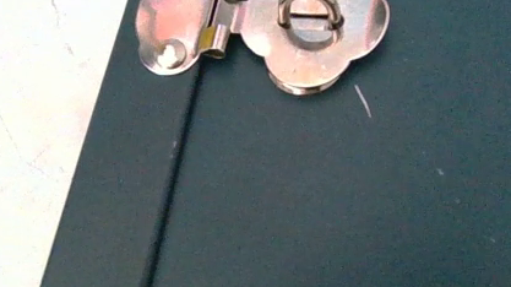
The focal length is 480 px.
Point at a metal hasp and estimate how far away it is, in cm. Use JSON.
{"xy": [314, 22], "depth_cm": 7.1}
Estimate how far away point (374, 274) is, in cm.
6.2
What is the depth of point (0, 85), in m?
0.256
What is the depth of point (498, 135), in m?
0.065
